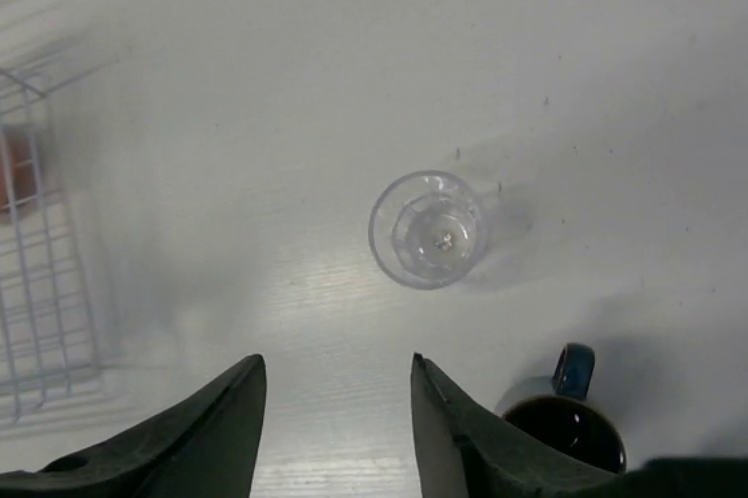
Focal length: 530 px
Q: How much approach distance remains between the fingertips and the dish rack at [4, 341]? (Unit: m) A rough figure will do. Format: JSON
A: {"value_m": 0.19}
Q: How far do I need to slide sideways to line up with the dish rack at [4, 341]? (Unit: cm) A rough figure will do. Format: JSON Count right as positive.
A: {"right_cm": -30}
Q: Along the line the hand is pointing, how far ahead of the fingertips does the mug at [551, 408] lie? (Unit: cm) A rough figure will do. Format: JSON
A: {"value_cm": 5}
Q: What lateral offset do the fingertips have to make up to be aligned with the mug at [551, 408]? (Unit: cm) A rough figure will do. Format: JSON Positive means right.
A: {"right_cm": 10}
